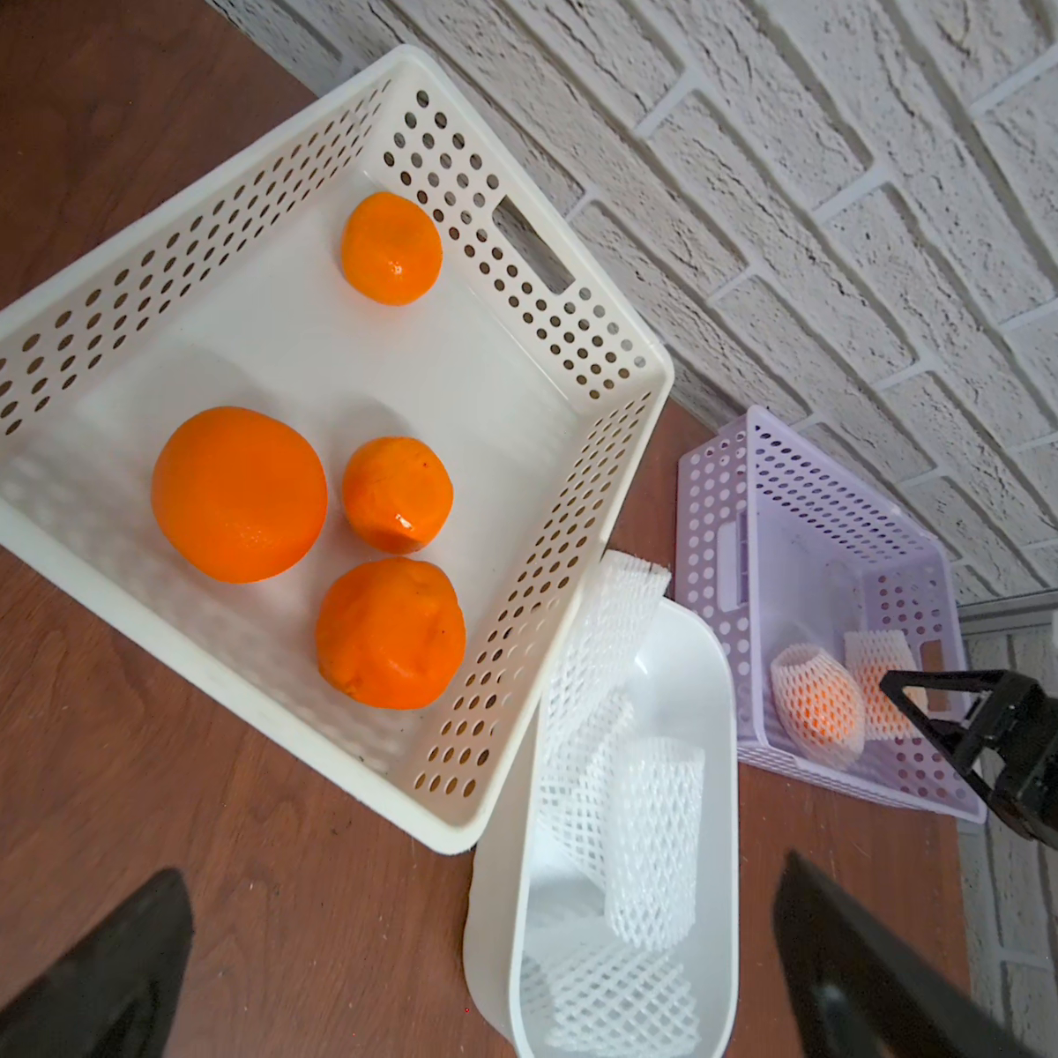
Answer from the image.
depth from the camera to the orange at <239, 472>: 26.1 centimeters.
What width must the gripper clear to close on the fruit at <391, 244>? 5.9 centimeters.
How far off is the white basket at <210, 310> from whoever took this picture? 32.9 centimeters.
